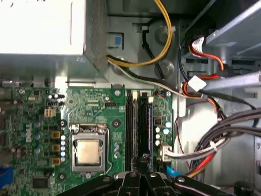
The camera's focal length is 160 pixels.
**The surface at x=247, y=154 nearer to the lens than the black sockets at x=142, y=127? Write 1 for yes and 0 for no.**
0

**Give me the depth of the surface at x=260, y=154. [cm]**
25.4 centimetres

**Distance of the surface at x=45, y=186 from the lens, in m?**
0.223 metres

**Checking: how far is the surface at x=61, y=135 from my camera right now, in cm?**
22.3 centimetres

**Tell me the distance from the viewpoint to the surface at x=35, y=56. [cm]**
9.1 centimetres

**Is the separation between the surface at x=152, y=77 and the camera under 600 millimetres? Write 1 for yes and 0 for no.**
1

